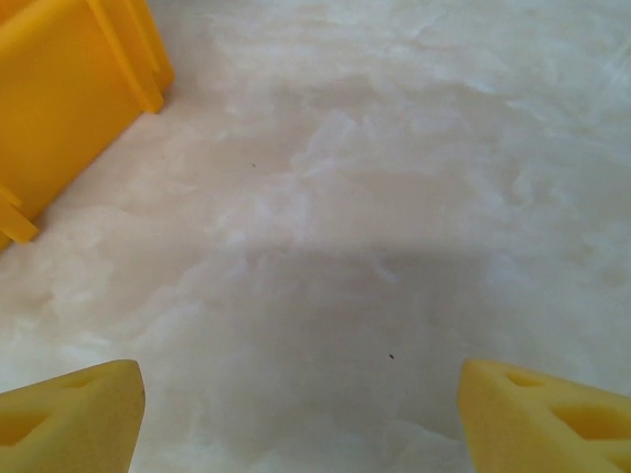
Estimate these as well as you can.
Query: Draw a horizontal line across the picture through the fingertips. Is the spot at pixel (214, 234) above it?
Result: Yes.
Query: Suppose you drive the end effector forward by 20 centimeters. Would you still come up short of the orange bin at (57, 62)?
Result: no
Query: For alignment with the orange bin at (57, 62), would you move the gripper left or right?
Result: Left, I think.
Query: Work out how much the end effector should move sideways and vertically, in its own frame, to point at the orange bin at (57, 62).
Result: Move the gripper 9.6 centimeters to the left and 5.4 centimeters up.
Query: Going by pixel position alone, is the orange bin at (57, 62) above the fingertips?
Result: Yes.
